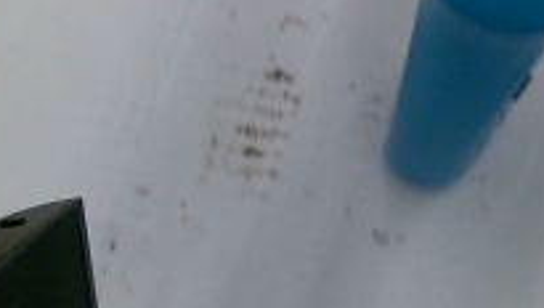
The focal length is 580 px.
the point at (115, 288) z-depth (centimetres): 28.7
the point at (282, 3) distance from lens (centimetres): 33.3
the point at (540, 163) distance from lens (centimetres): 28.3
